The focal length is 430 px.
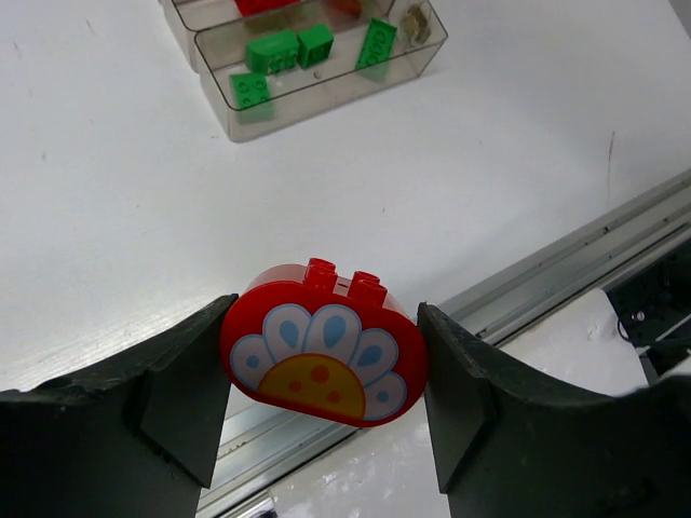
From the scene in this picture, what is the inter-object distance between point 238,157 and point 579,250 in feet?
1.282

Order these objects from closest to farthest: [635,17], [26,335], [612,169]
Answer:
[26,335] < [612,169] < [635,17]

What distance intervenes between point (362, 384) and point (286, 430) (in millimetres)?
277

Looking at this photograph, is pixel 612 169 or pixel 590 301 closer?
pixel 590 301

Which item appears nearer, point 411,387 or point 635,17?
point 411,387

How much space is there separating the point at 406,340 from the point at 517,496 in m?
0.057

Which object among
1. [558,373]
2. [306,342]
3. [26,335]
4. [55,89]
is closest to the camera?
[306,342]

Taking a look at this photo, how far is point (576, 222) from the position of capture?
48.5 centimetres

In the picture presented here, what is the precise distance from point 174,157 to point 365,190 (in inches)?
7.20

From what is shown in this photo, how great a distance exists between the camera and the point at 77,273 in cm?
35.0

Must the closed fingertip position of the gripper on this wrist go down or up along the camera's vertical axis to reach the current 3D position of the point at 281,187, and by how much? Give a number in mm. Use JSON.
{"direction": "up", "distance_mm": 89}

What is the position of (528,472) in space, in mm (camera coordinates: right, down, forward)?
(27, 31, 63)

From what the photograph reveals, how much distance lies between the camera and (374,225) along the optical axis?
42.2cm

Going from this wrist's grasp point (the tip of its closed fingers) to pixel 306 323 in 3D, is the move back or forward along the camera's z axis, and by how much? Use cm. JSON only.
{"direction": "back", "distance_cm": 2.7}

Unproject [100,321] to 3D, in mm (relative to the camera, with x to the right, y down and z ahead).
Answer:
(-203, 48, 348)

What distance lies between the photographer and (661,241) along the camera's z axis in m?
0.518

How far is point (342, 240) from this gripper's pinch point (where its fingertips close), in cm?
26.5

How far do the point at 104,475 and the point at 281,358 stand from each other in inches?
2.43

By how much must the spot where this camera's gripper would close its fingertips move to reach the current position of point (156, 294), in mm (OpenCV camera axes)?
(-156, 10, 213)

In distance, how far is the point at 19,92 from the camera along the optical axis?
36.4 cm

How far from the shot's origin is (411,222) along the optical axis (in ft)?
1.421

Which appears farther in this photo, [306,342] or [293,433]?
[293,433]

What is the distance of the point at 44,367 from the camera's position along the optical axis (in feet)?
1.091

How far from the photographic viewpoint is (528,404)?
0.060m

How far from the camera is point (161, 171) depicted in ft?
1.251

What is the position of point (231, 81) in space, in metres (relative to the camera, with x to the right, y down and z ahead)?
(-0.106, -0.168, 0.391)

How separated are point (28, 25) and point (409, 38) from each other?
14.04 inches
